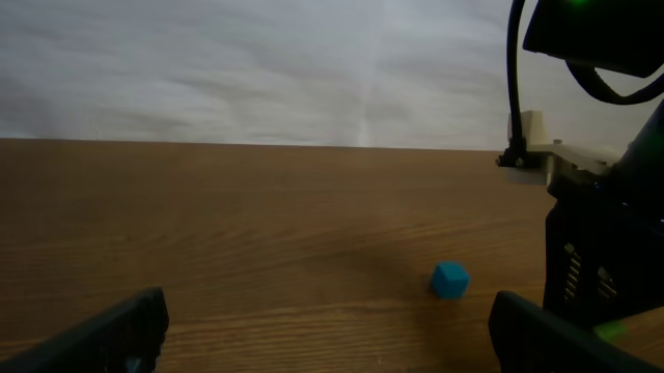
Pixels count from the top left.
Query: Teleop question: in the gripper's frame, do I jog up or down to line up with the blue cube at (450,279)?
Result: down
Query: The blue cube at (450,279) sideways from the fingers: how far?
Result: right by 11.7 cm
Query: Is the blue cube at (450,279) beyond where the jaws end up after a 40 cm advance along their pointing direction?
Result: no
